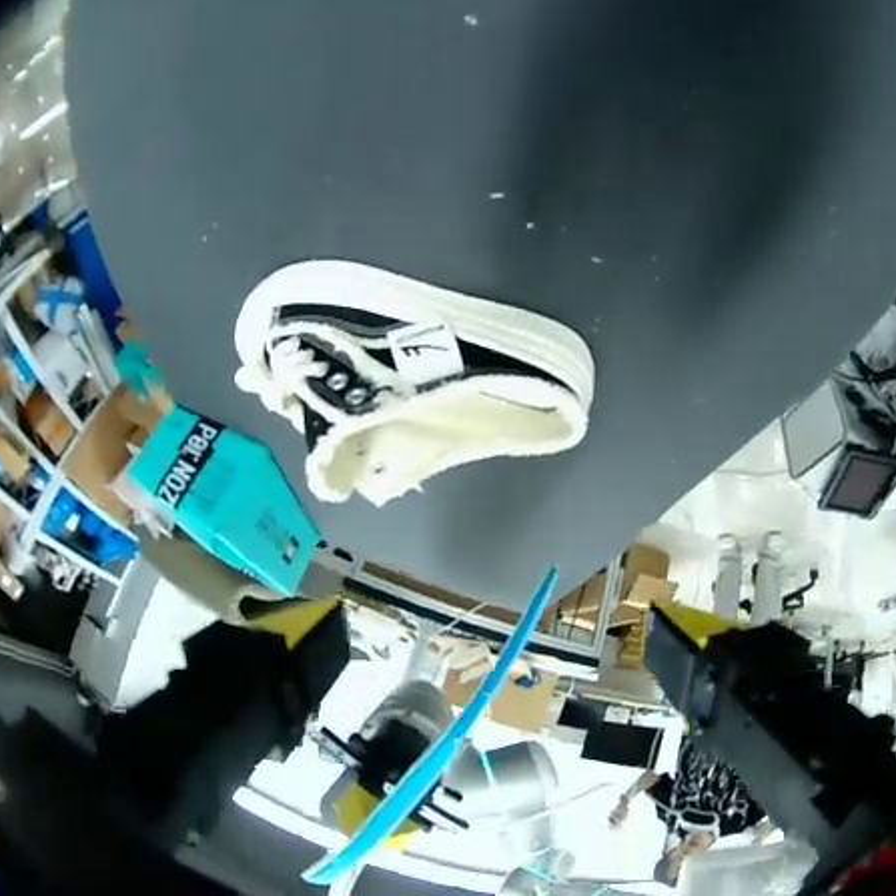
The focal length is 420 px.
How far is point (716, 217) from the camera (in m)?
0.15
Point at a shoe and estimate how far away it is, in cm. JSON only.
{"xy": [415, 401], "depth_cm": 20.8}
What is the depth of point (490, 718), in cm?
160.2
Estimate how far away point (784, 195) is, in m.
0.13
